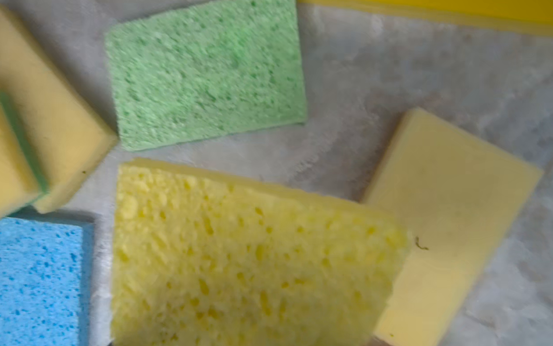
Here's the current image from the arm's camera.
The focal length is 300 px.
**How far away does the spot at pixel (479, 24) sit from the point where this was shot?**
190mm.

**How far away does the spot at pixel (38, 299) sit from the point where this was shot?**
185mm.

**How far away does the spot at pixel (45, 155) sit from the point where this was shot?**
175mm.

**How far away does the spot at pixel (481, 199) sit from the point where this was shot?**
176mm.

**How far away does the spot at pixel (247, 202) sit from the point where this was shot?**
76mm.

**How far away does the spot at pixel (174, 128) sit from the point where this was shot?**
178mm.

